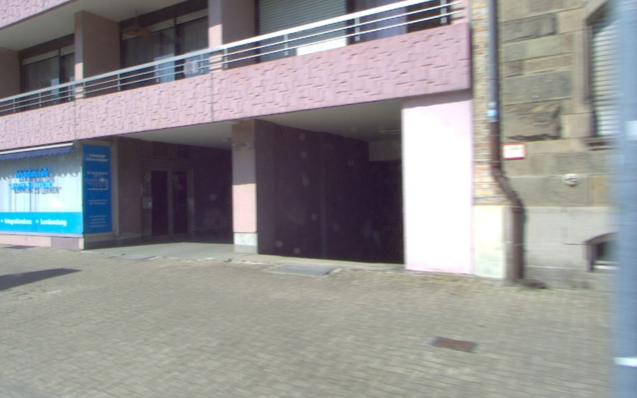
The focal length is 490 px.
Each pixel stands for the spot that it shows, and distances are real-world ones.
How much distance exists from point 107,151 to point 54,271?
4303 mm

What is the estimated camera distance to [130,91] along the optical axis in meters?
12.6

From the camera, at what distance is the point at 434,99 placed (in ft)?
24.6

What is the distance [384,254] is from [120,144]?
8.90 metres

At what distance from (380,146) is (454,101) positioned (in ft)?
25.4

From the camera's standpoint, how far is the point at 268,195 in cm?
1057

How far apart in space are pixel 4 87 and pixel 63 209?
15.5 ft

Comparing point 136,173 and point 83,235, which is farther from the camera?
point 136,173

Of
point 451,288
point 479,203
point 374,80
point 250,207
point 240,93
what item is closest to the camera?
point 451,288

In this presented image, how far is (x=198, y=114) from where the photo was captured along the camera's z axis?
945 centimetres

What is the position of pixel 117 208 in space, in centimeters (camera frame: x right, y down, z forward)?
(-520, 25, 1218)

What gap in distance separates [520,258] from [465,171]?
139cm

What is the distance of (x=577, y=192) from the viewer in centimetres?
656

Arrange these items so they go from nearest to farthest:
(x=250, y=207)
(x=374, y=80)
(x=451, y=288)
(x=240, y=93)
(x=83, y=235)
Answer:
(x=451, y=288) < (x=374, y=80) < (x=240, y=93) < (x=250, y=207) < (x=83, y=235)

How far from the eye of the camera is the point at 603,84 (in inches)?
259

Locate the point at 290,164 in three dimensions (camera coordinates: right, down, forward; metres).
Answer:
(-0.69, -0.78, 11.54)

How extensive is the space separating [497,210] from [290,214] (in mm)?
5386

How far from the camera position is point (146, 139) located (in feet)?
43.0

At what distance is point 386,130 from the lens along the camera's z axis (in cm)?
1244

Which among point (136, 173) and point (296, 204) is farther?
point (136, 173)

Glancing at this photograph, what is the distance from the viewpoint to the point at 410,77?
7507 mm

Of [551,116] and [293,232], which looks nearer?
[551,116]

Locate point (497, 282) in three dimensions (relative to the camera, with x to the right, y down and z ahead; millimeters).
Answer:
(2395, 1090, 6969)
